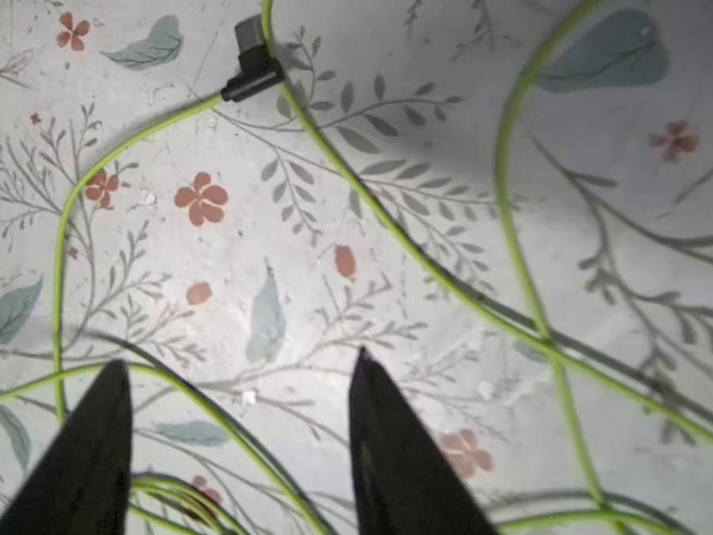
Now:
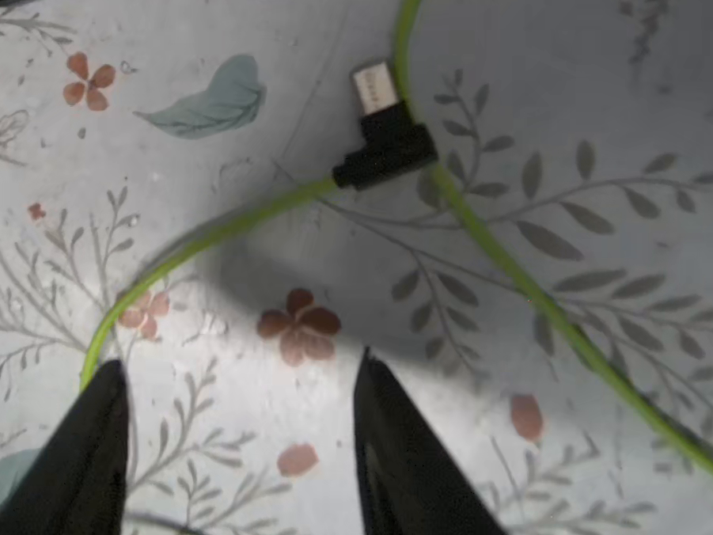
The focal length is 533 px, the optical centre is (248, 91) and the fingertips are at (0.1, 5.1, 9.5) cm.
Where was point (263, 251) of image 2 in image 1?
[179, 147]
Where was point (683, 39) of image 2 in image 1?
[436, 9]
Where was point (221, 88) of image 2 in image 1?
[156, 37]
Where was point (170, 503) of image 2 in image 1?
[115, 325]
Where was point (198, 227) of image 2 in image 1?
[138, 130]
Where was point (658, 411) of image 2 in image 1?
[427, 257]
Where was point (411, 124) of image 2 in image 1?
[269, 58]
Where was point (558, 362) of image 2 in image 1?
[364, 223]
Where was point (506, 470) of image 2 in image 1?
[333, 299]
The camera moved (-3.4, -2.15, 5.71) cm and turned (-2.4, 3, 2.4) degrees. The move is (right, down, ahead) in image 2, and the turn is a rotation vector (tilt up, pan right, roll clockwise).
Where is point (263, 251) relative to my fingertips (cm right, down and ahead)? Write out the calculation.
Match in image 1: (179, 147)
Lens distortion: small
Without the rotation = (179, 147) rotated by (2.4, -3, -2.4) degrees = (153, 128)
Shift in y = 128 - 251 = -123 px
Pixels from centre = 128 - 91 = 37 px
Depth = (focal length · move down - pixels from centre · move ahead) / shift = (533 · (-2.15) - 37 · 5.71) / (-123) = (-1145.95 - 211.27) / (-123) = -1357.22 / (-123) = 11.0 cm
Right of the camera ≈ 0.3 cm
Down from the camera ≈ 3.1 cm
Offset = (right, down, depth) - fingertips = (0.3, 3.1, 11.0) - (0.1, 5.1, 9.5) = (0.2, -2.0, 1.5) cm
Is that point where the fingertips would close? no
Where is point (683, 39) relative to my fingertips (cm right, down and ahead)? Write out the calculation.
Match in image 1: (436, 9)
Lens distortion: small
Without the rotation = (436, 9) rotated by (2.4, -3, -2.4) degrees = (402, -20)
Shift in x = 402 - 683 = -281 px
Pixels from centre = 402 - 248 = 154 px
Depth = (focal length · move right - pixels from centre · move ahead) / shift = (533 · (-3.4) - 154 · 5.71) / (-281) = (-1812.2 - 879.34) / (-281) = -2691.54 / (-281) = 9.6 cm
Right of the camera = (x - centre x) · depth / focal length = (683 - 248) · 9.6 / 533 = 7.8 cm
Down from the camera = (y - centre y) · depth / focal length = (39 - 91) · 9.6 / 533 = -0.9 cm
Offset = (right, down, depth) - fingertips = (7.8, -0.9, 9.6) - (0.1, 5.1, 9.5) = (7.7, -6.0, 0.1) cm
Is that point where the fingertips would close? no
